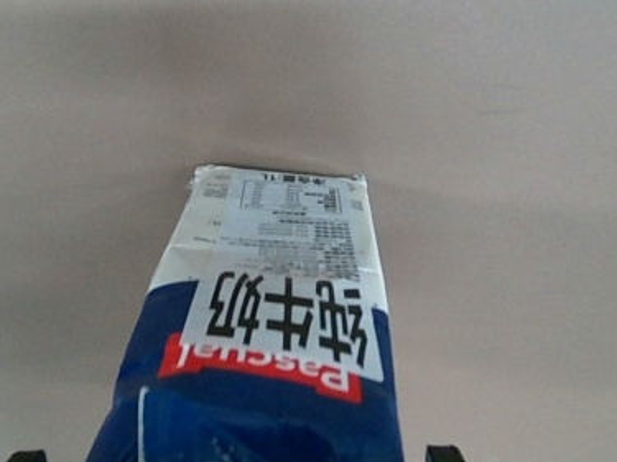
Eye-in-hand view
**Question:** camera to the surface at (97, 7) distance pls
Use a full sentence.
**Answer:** The distance between the lens and the surface at (97, 7) is 253mm.

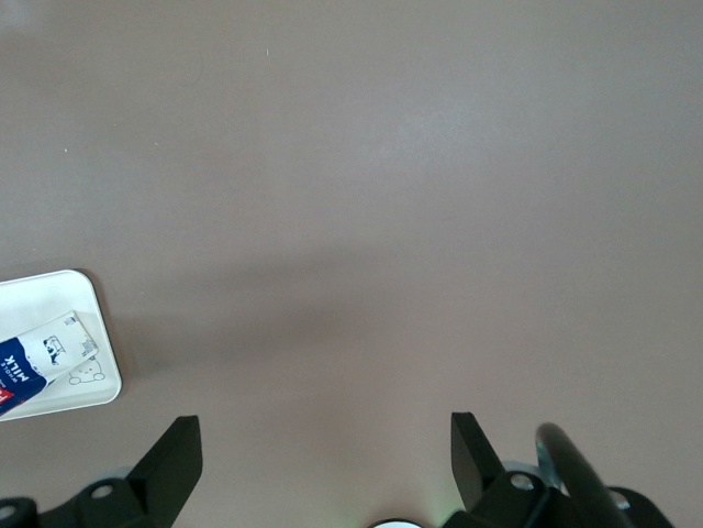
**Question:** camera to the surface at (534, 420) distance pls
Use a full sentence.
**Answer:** The distance between the lens and the surface at (534, 420) is 672mm.

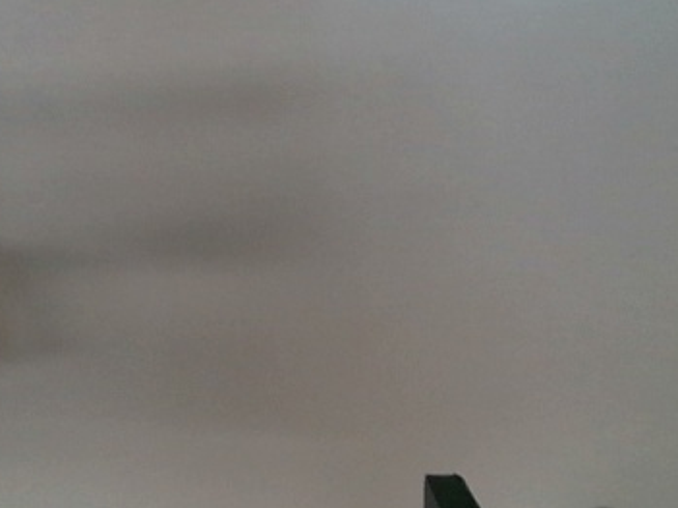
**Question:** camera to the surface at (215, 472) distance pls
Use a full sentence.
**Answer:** The distance between the lens and the surface at (215, 472) is 637mm.

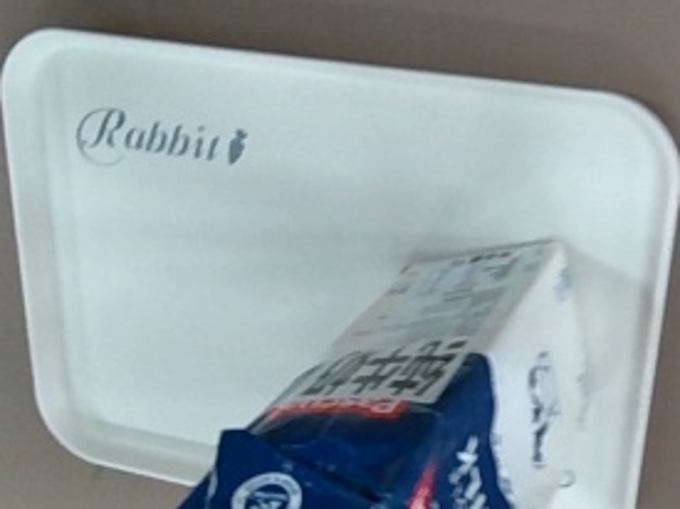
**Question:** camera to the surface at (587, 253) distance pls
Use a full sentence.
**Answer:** The distance between the lens and the surface at (587, 253) is 381mm.

